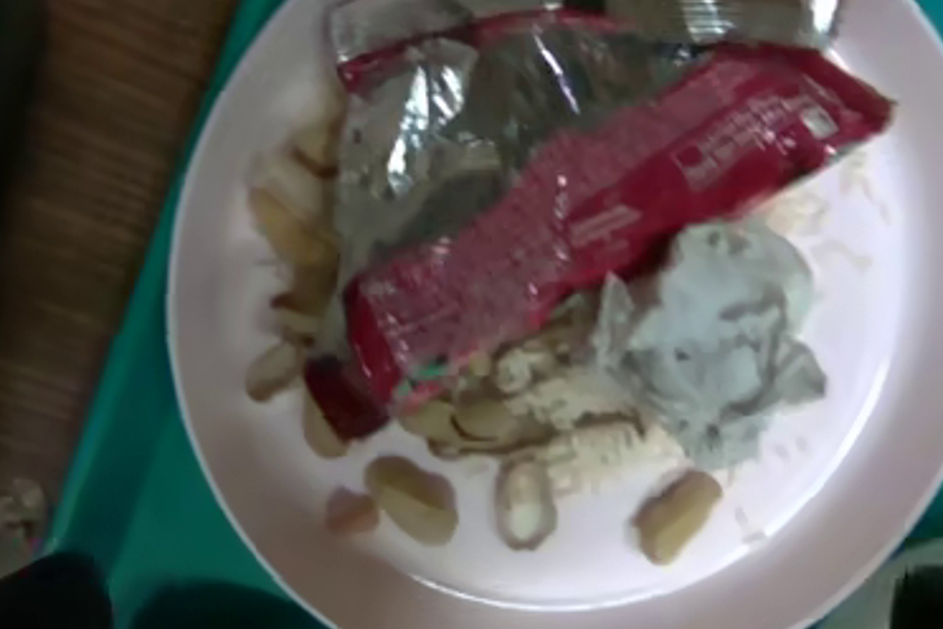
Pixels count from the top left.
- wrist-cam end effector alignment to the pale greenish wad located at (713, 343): 0.037 meters to the right, 0.004 meters up
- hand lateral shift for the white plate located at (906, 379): 0.101 meters to the right
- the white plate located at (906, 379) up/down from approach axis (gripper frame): 0.034 meters down
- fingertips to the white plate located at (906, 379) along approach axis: 0.105 meters
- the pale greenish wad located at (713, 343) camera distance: 0.141 meters
